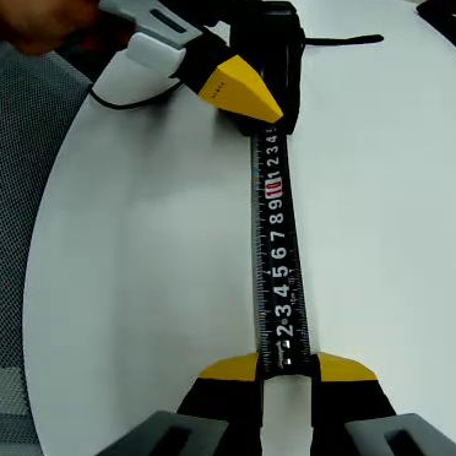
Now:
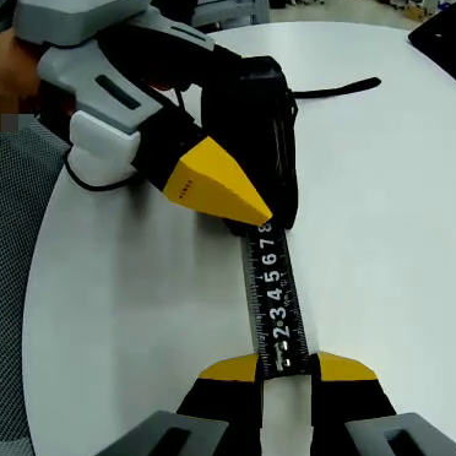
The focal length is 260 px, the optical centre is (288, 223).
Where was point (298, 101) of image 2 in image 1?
[307, 45]
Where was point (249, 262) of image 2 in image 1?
[256, 157]
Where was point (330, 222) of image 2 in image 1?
[329, 135]
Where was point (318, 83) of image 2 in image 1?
[326, 34]
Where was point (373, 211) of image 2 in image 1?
[367, 131]
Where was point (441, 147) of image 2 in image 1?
[434, 94]
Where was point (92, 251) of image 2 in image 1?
[111, 161]
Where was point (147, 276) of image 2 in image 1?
[163, 175]
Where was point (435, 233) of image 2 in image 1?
[423, 156]
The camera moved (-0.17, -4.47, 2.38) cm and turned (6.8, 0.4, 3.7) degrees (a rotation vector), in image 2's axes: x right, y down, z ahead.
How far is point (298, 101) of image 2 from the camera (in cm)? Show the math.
In image 1: (307, 45)
Lens distortion: too large to triangulate
Depth ≈ 23.1 cm
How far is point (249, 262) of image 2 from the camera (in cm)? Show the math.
In image 1: (256, 157)
Lens distortion: small
Corrected for the turn = (256, 157) rotated by (-6.8, -0.4, -3.7) degrees = (252, 191)
Disparity in y = 191 - 262 = -71 px
Pixels from centre = 191 - 223 = -32 px
Depth = (focal length · move down - pixels from centre · move ahead) / disparity = (260 · (-4.47) - (-32) · 2.38) / (-71) = (-1162.2 - (-76.16)) / (-71) = -1086.04 / (-71) = 15.3 cm
